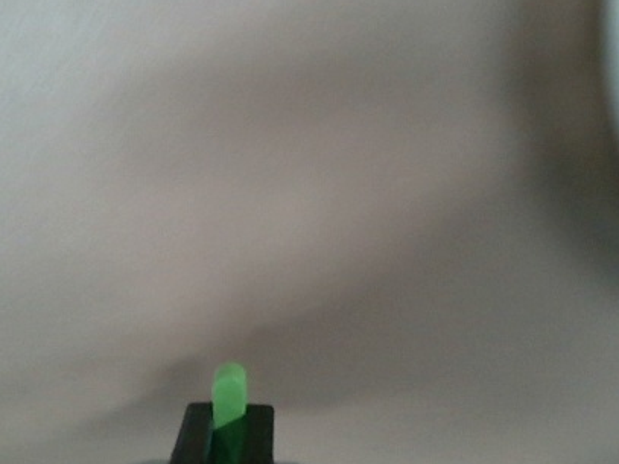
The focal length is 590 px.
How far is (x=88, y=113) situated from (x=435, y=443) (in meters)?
0.156

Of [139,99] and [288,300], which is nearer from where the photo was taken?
[139,99]

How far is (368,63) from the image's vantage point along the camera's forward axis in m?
0.167

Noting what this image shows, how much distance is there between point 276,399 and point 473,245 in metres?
0.081

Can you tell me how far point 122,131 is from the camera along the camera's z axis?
0.541 feet

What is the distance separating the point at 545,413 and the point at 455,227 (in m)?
0.077

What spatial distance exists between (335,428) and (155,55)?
0.132m

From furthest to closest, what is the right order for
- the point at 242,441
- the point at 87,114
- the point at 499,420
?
the point at 499,420 → the point at 87,114 → the point at 242,441

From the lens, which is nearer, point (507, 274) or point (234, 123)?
point (234, 123)

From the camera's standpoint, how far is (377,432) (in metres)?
0.202

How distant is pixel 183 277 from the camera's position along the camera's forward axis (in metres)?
0.179

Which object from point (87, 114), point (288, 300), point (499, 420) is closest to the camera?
point (87, 114)

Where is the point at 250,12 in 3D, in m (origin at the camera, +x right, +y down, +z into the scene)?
(-0.016, -0.060, 0.160)

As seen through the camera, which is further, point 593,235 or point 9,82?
point 593,235

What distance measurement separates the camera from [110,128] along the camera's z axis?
0.164 meters

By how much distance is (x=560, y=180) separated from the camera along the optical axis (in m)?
0.183

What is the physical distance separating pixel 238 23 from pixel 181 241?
0.213 ft

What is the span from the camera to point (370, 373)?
195mm

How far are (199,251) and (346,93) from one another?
64 millimetres

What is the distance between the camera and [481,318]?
7.64 inches

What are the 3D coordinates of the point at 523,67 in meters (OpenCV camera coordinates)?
(0.061, -0.047, 0.172)

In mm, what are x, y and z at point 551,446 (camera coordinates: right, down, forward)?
(84, 75, 211)

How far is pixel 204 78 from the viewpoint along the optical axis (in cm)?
16.4
